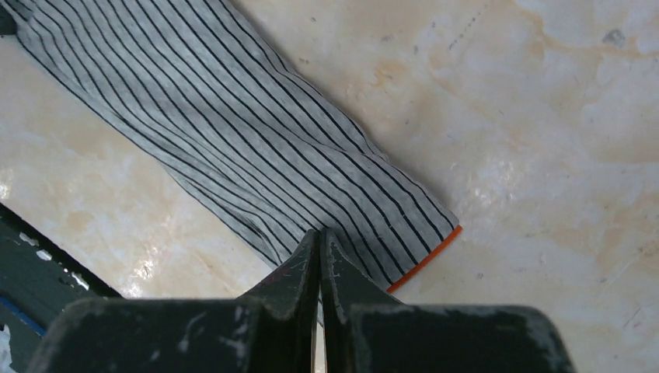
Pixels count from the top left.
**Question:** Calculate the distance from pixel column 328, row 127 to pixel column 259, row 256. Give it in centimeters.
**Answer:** 7.7 cm.

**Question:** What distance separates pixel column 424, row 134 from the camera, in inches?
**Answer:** 6.0 in.

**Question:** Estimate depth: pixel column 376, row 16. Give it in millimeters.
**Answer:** 144 mm.

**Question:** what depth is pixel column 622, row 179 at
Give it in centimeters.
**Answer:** 13.7 cm.

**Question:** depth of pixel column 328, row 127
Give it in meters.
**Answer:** 0.153 m.

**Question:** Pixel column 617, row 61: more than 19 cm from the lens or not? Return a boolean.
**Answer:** False

